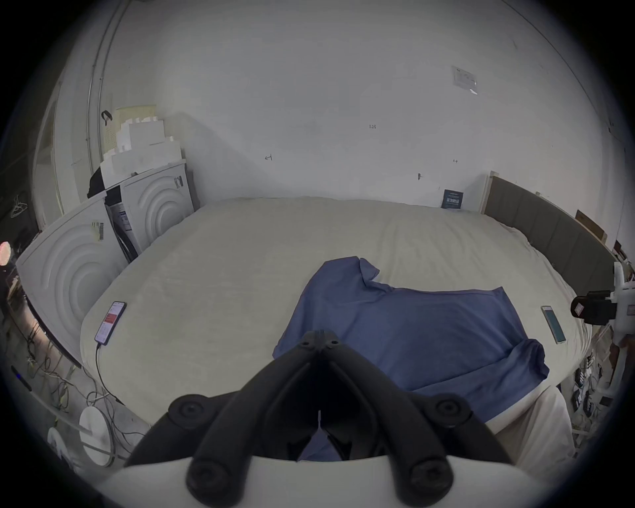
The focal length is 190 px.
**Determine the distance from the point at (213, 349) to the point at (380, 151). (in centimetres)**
123.4 cm

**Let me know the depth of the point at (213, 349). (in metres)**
0.315 m

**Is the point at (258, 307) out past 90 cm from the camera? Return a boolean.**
False

